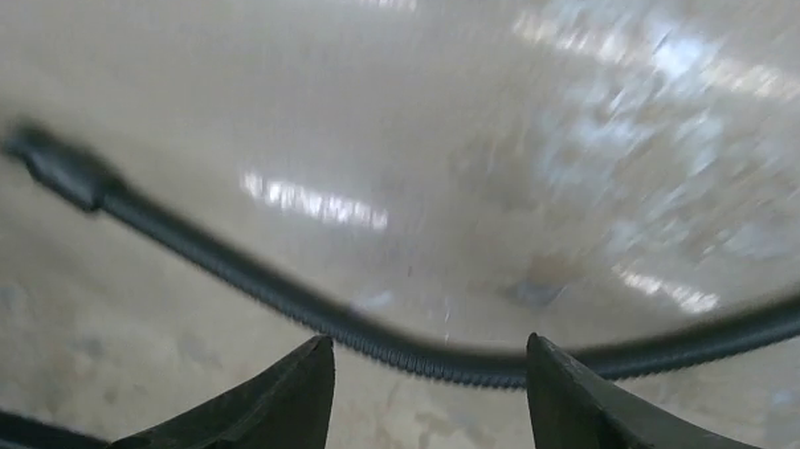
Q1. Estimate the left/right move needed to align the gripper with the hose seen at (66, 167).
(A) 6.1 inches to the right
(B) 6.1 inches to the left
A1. (B) 6.1 inches to the left

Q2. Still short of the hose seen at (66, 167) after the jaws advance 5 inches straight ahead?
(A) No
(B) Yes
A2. (A) No

